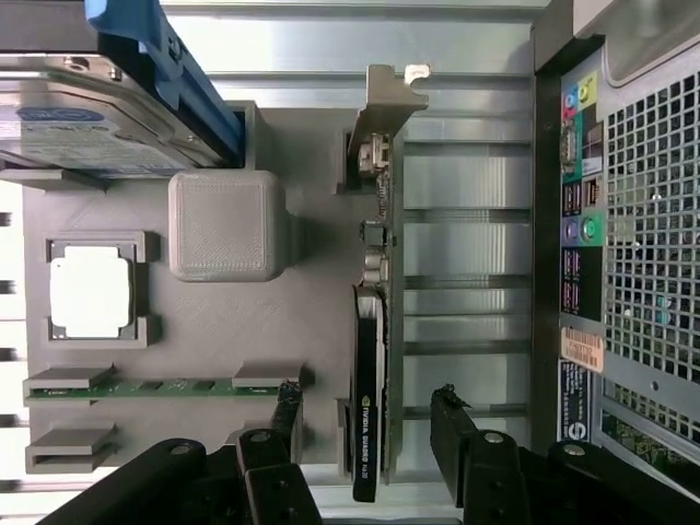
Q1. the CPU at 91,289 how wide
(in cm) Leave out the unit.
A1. 4.4

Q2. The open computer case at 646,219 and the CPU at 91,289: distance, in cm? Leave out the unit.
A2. 27.0

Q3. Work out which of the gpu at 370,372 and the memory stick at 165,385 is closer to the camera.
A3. gpu

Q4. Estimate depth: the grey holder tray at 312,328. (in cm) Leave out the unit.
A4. 25.3

